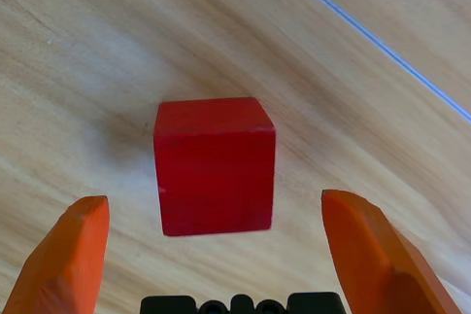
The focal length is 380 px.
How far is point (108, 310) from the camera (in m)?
0.21
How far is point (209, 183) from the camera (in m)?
0.13
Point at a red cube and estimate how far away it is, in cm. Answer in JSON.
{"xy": [214, 144], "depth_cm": 12.4}
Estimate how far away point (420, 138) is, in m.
0.17
